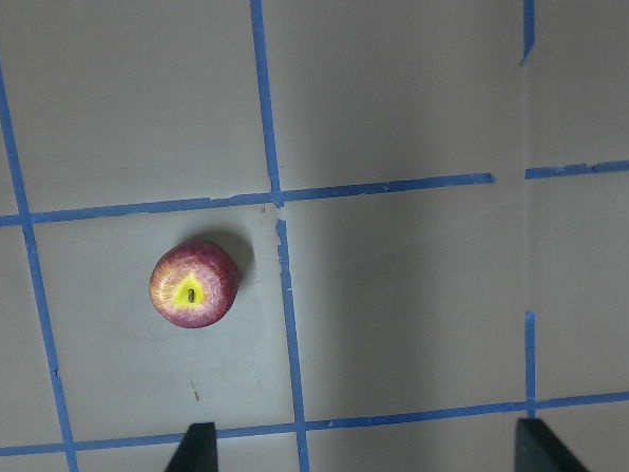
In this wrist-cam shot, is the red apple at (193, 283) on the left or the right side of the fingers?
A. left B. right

A

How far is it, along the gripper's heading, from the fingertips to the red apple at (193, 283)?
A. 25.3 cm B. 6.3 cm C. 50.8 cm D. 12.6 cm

A

